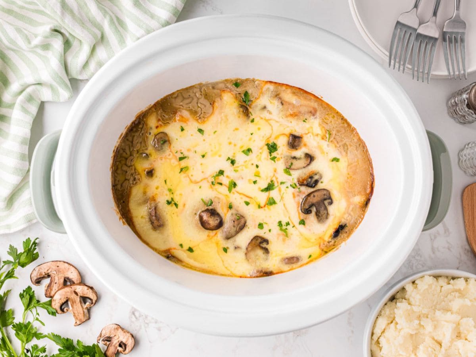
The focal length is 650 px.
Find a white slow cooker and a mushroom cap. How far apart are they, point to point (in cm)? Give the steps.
White slow cooker: pixel (211, 64), depth ~ 59.5 cm
Mushroom cap: pixel (54, 275), depth ~ 68.5 cm
Offset in the image plane ~ 26.7 cm
Depth offset = 68.5 - 59.5 = 9.0 cm
Distance = sqrt(offset in the image plane**2 + depth offset**2) = sqrt(26.7**2 + 9.0**2) = 28.2 cm
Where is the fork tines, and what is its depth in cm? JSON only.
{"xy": [424, 55], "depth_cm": 62.9}
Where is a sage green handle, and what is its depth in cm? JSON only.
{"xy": [45, 182], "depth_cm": 60.0}
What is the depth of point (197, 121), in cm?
63.3
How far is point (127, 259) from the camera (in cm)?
58.0
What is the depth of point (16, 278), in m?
0.683
